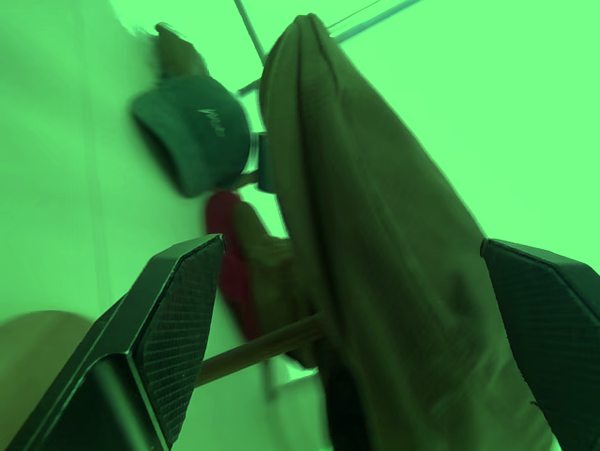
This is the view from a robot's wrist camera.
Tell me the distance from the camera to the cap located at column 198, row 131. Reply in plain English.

Its depth is about 53.5 cm.

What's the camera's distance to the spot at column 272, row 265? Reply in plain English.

Somewhere near 49.1 cm.

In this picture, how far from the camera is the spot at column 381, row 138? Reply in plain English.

That's 12.6 cm.

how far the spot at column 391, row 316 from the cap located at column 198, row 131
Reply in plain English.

Best guess: 49.8 cm.

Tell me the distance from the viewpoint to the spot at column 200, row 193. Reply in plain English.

It's roughly 56.7 cm from the lens.

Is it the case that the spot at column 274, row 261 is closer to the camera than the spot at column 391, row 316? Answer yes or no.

No

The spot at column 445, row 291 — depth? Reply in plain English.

9.8 cm.

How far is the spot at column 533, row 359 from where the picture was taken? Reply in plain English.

8.1 cm, roughly.

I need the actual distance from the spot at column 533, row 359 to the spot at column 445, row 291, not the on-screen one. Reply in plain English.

~2.5 cm

